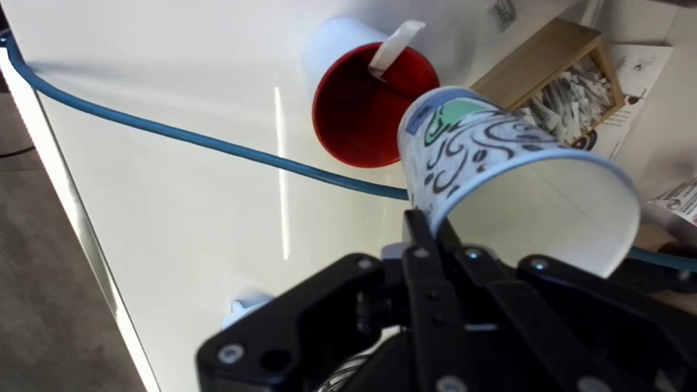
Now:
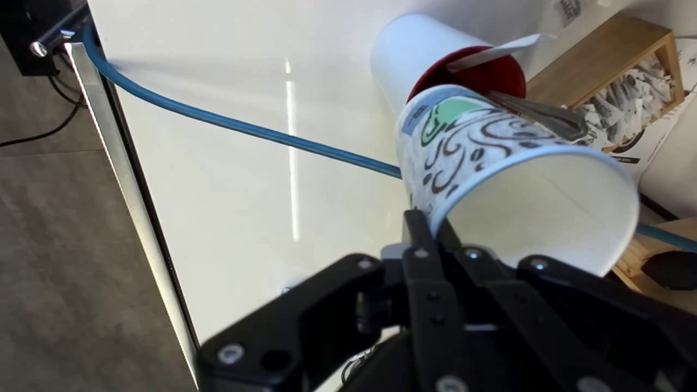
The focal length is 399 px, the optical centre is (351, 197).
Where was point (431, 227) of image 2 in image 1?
on the gripper
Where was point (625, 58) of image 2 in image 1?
[558, 61]
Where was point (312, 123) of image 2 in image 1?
[247, 128]
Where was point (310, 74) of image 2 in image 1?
[241, 78]
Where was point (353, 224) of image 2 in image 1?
[301, 234]
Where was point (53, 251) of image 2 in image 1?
[32, 270]
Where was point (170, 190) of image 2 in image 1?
[103, 197]
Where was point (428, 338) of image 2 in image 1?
on the gripper
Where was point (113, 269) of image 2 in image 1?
[94, 288]
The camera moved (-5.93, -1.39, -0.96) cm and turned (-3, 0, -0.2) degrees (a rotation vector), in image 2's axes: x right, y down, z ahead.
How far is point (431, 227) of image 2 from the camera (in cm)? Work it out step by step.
In image 1: it moves with the camera, so can't triangulate
Estimated depth: about 15.1 cm
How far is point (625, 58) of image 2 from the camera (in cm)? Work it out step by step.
In image 1: (558, 61)
Lens distortion: small
Corrected for the turn = (558, 61) rotated by (3, 0, 0.2) degrees = (563, 38)
Shift in x = 563 - 625 = -62 px
Pixels from centre = 563 - 351 = 212 px
Depth = (focal length * move right - pixels from centre * move ahead) / shift = (399 * (-5.93) - 212 * (-0.96)) / (-62) = (-2366.07 - (-203.52)) / (-62) = -2162.55 / (-62) = 34.9 cm
